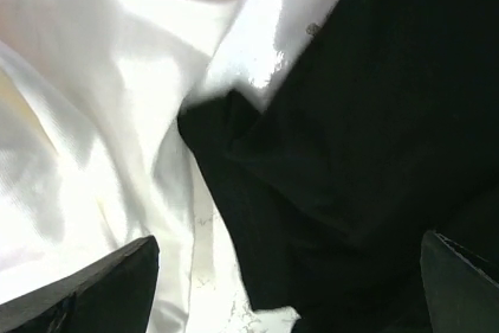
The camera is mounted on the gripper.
Please find the distance between the white cloth @ x=38, y=139 and the gripper's fingertips. (Unit: meters) No need to be exact. It may not be in the frame, in which case answer not visible.
=> around 0.10 m
Is a black t-shirt visible?
=> yes
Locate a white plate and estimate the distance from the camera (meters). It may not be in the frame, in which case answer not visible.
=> not visible
